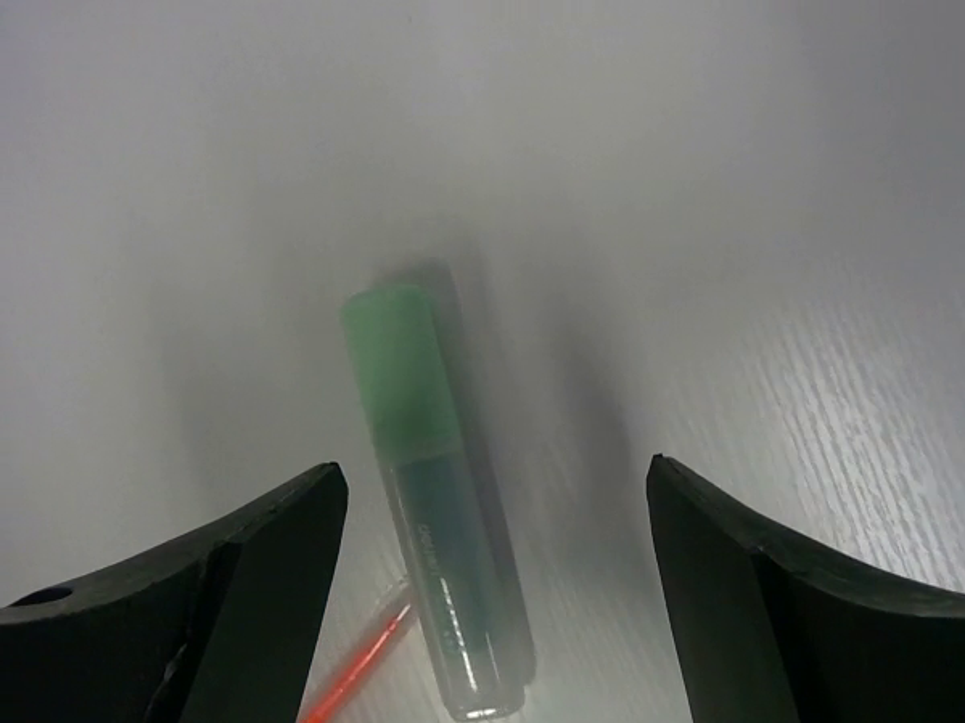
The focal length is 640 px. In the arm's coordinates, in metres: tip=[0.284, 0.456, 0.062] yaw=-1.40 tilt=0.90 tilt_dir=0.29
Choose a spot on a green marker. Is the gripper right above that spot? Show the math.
Green marker: at (433, 547)
Going straight down, the gripper lands at: (513, 462)
Gap right in the picture: about -0.019 m
Gap up in the picture: about -0.021 m
Picture right, in the arm's axes = (cos(yaw), sin(yaw)) = (cos(-1.40), sin(-1.40)) = (0.170, -0.985)
Picture up, in the arm's axes = (-sin(yaw), cos(yaw)) = (0.985, 0.170)
Move = gap right * picture right + gap up * picture up = -0.019 * (0.170, -0.985) + (-0.021) * (0.985, 0.170) = (-0.024, 0.015) m
New position = tip + move = (0.284, 0.456) + (-0.024, 0.015) = (0.260, 0.471) m
Distance to move = sqrt((-0.024)^2 + 0.015^2) = 0.028 m
Lined up (within 0.02 m)? 0.028 >= 0.02, so no
